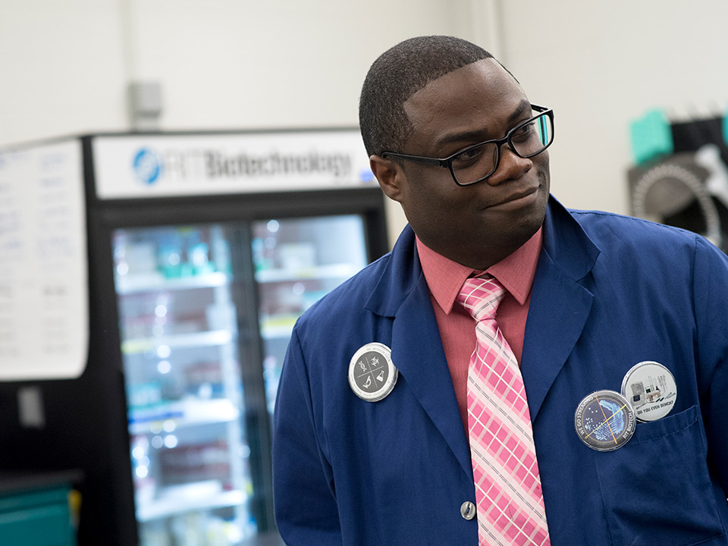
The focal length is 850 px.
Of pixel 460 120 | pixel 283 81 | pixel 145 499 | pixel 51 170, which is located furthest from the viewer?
pixel 283 81

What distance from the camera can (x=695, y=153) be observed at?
4.67m

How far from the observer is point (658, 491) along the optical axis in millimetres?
1044

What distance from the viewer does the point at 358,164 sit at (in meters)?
4.26

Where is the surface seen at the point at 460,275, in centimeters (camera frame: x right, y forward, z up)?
(13, 118, 0)

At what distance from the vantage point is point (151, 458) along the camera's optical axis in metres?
4.40

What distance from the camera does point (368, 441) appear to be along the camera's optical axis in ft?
3.82

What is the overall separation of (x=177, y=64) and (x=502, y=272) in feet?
13.7

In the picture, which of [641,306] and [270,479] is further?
[270,479]

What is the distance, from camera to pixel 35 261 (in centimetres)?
368

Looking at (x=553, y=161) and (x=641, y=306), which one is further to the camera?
(x=553, y=161)

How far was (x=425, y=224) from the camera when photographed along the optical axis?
116 cm

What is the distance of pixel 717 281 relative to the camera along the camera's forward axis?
109 centimetres

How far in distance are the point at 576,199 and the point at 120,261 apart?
2974 millimetres

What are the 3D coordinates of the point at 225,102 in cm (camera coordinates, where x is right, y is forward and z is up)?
(-83, 510, 103)

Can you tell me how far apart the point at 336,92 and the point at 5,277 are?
2532mm

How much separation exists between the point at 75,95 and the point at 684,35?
3.54m

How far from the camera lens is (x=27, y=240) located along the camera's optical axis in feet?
12.1

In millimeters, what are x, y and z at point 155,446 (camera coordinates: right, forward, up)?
(-1079, 4371, -895)

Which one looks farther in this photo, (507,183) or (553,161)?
(553,161)

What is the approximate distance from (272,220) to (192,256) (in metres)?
0.58

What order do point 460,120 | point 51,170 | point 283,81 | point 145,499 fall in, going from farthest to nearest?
point 283,81, point 145,499, point 51,170, point 460,120

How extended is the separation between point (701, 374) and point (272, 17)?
4.65 metres
